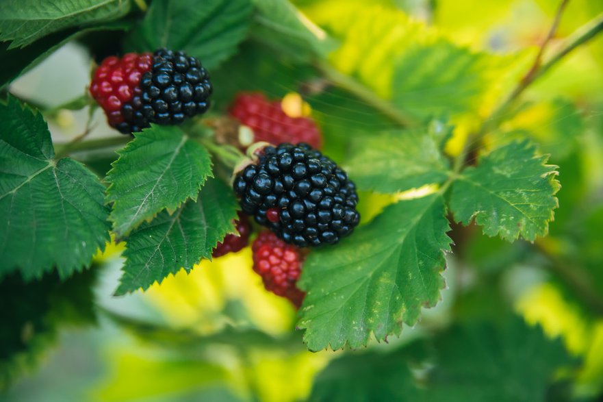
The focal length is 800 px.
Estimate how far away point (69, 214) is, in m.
0.15
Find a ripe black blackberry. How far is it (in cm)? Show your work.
Position in the image: (299, 195)
Edge pixels: (243, 170), (358, 221)
Size in pixels = sqrt((358 - 243)^2 + (221 - 170)^2) = 126 px
True size ≈ 2.5 cm
Distance = focal length * true size / size in pixels = 800 * 2.5 / 126 = 15.9 cm
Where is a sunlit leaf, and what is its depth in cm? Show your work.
Position in the image: (178, 237)
Edge pixels: (116, 291), (233, 195)
Size in pixels = sqrt((233 - 116)^2 + (291 - 195)^2) = 151 px
True size ≈ 2.9 cm
Distance = focal length * true size / size in pixels = 800 * 2.9 / 151 = 15.4 cm
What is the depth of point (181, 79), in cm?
15.8
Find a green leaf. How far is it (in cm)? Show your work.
Position in the image: (376, 276)
Edge pixels: (305, 340), (445, 213)
Size in pixels = sqrt((445 - 305)^2 + (340 - 213)^2) = 189 px
True size ≈ 3.8 cm
Distance = focal length * true size / size in pixels = 800 * 3.8 / 189 = 16.1 cm
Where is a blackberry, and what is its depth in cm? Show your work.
Position in the image: (150, 90)
Edge pixels: (92, 94), (211, 84)
Size in pixels = sqrt((211 - 92)^2 + (94 - 84)^2) = 119 px
True size ≈ 2.4 cm
Distance = focal length * true size / size in pixels = 800 * 2.4 / 119 = 16.1 cm
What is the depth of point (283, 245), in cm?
16.3
